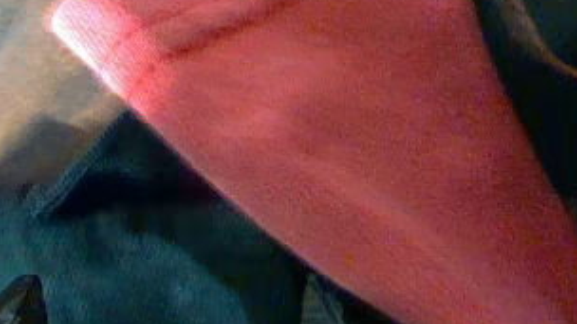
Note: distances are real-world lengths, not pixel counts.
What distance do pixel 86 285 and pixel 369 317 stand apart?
0.200 feet

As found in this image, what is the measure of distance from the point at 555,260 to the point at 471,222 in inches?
0.44

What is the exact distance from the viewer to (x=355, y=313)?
8.6 centimetres

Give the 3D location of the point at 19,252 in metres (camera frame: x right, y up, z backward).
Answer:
(-0.059, -0.021, -0.131)

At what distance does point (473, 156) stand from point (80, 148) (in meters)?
0.073

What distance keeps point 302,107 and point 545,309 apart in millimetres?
41

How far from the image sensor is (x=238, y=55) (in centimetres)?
9.3

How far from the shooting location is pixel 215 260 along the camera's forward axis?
4.23 inches

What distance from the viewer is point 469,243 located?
90 millimetres

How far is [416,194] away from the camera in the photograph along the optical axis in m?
0.091

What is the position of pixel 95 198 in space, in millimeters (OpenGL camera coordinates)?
(-38, -7, -118)

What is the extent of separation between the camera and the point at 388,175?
0.092 m

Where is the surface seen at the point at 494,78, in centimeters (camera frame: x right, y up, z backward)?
(2.7, 1.2, -8.9)

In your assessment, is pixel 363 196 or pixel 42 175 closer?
pixel 363 196

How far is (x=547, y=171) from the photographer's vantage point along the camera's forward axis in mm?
90

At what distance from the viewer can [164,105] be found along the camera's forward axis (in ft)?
0.298

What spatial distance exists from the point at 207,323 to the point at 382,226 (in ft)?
0.125

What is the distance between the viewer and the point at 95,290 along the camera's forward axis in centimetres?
11.9

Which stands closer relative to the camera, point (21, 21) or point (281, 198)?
point (281, 198)

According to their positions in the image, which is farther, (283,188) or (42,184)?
(42,184)

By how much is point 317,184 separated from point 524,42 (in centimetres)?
3.3
